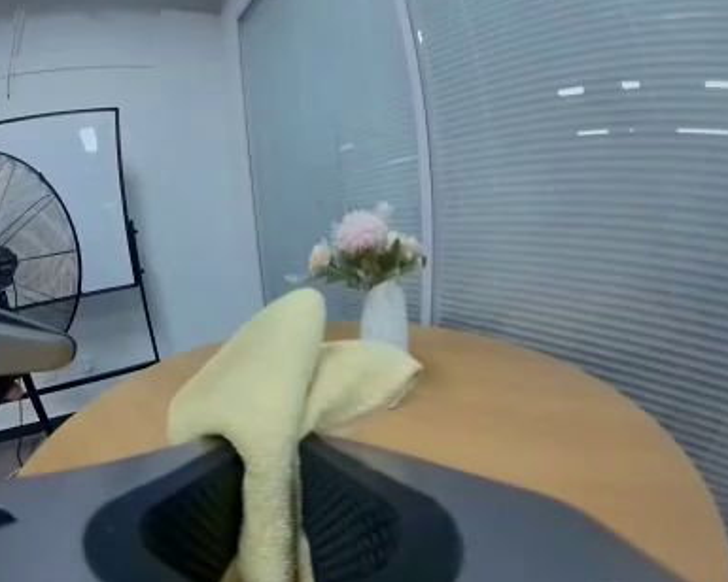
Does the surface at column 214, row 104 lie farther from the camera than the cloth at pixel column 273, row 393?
Yes
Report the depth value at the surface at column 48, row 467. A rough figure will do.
Approx. 198 millimeters
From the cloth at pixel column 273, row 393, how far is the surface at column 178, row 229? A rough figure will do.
Approx. 1603 millimeters
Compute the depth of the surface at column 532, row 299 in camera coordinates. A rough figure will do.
Approx. 664 millimeters
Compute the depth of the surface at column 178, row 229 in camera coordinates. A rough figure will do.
Approx. 1318 millimeters
